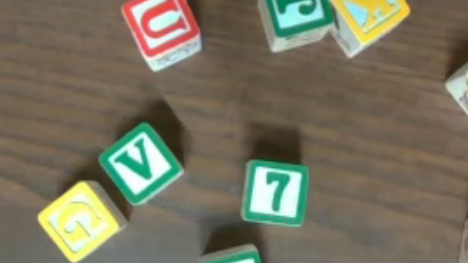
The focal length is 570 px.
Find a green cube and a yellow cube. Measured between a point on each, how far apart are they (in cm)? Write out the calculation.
Green cube: at (141, 163), depth ≈ 27.9 cm
Yellow cube: at (83, 220), depth ≈ 28.0 cm
Offset in the image plane ≈ 4.0 cm
Depth offset = 28.0 - 27.9 = 0.1 cm
Distance = sqrt(offset in the image plane^2 + depth offset^2) = sqrt(4.0^2 + 0.1^2) = 4.0 cm
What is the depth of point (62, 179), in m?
0.309
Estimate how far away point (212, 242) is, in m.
0.311
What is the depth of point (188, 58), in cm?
30.8
